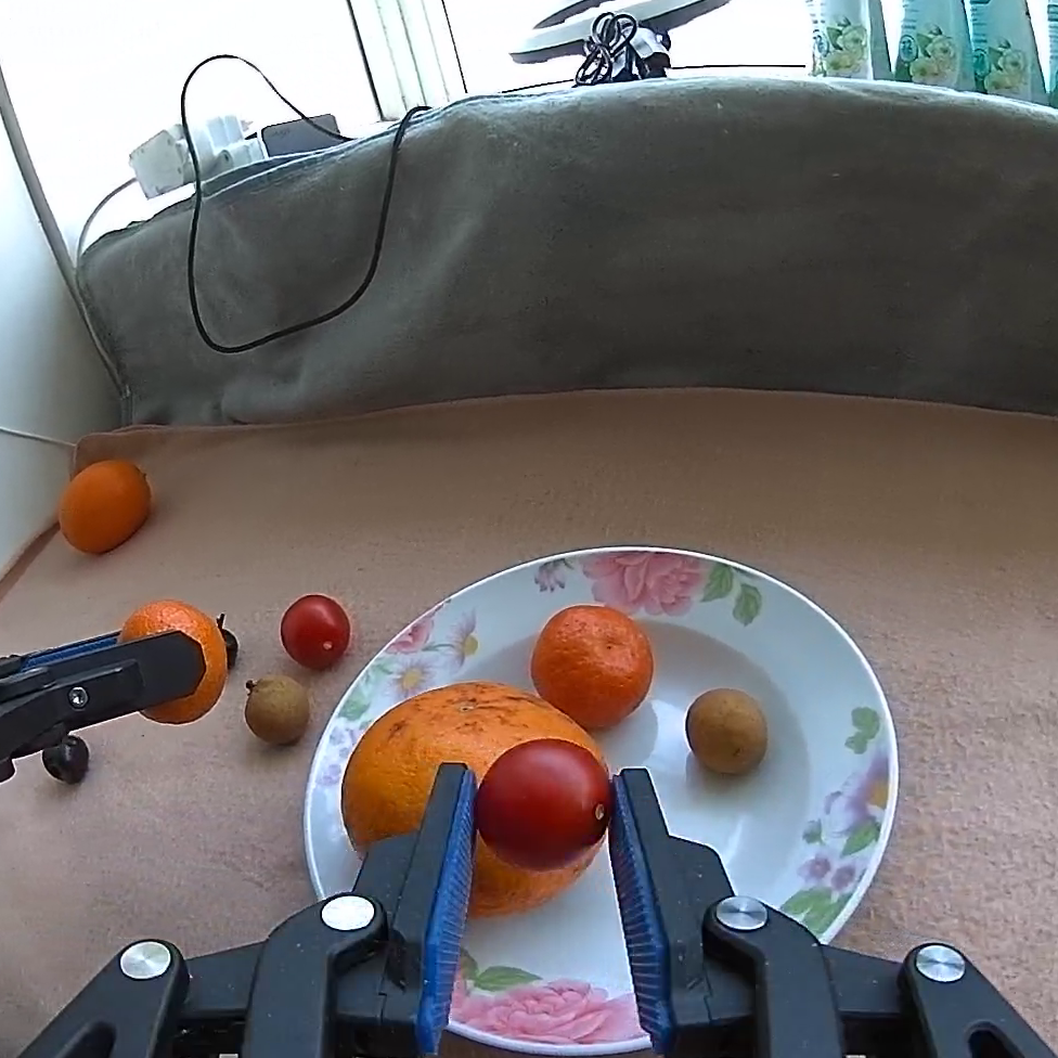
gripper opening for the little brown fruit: 2.5 centimetres
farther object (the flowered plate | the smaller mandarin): the smaller mandarin
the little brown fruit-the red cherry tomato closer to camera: the red cherry tomato
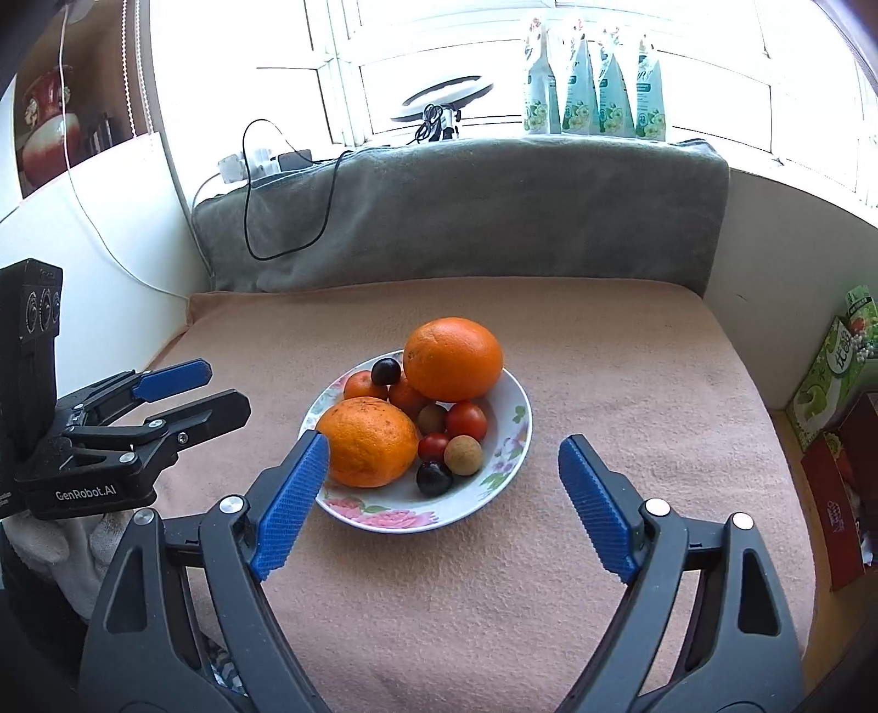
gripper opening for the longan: 2.7 centimetres
